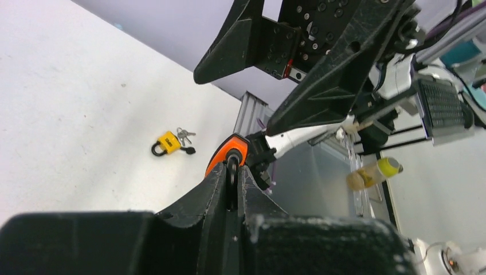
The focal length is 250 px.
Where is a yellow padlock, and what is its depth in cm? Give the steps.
Position in the image: (167, 142)
Edges: (153, 154), (176, 137)
Apparent size = √((176 - 153)² + (154 - 137)²) = 29 px
Actual size ≈ 6.4 cm
Distance = focal length · actual size / apparent size = 250 · 6.4 / 29 = 55.2 cm
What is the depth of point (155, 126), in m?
0.616
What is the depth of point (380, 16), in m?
0.154
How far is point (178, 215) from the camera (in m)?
0.074
